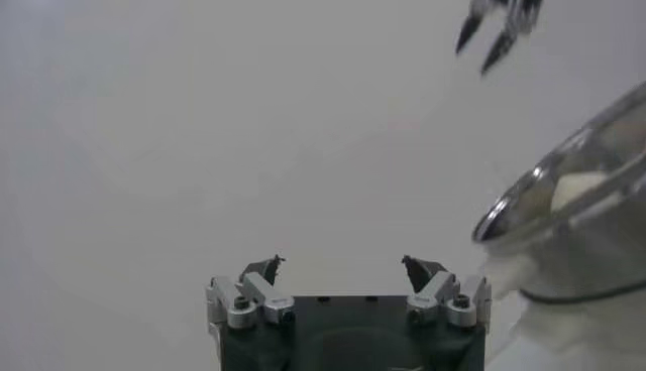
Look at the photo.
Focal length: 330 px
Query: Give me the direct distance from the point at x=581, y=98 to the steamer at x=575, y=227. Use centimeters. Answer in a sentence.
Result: The vector from the point at x=581, y=98 to the steamer at x=575, y=227 has a length of 51.3 centimeters.
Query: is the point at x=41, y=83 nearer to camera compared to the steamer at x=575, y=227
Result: no
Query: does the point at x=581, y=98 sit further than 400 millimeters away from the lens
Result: yes
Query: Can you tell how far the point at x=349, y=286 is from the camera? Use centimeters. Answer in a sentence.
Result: Along the camera's viewing axis, the point at x=349, y=286 is 62.4 centimeters out.
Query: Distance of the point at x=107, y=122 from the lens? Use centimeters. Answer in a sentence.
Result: The depth of the point at x=107, y=122 is 68.7 centimeters.
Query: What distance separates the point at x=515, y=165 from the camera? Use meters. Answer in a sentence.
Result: Along the camera's viewing axis, the point at x=515, y=165 is 0.610 meters out.
